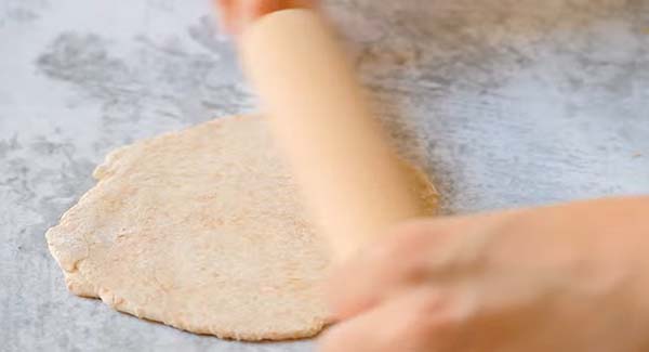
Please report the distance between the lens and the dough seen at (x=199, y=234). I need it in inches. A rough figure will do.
39 inches, roughly.
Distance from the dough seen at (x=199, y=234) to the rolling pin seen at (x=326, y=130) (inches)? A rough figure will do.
Somewhere around 6 inches.
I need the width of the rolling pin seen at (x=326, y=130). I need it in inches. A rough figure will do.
I'd put it at 2 inches.
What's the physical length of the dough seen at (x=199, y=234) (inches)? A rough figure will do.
Estimated 9 inches.
